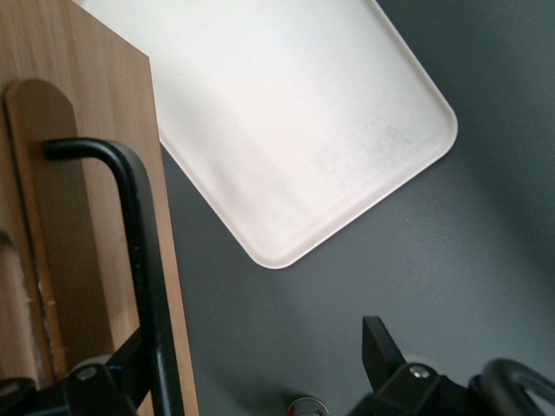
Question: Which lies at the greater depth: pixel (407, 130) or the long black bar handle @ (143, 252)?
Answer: pixel (407, 130)

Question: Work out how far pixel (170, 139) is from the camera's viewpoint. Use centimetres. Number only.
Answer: 38.3

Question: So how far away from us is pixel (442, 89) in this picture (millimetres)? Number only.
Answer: 353

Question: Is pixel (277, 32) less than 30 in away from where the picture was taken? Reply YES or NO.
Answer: YES

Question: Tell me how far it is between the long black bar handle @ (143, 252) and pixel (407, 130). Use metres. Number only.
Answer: 0.324

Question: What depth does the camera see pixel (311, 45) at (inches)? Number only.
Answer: 14.0

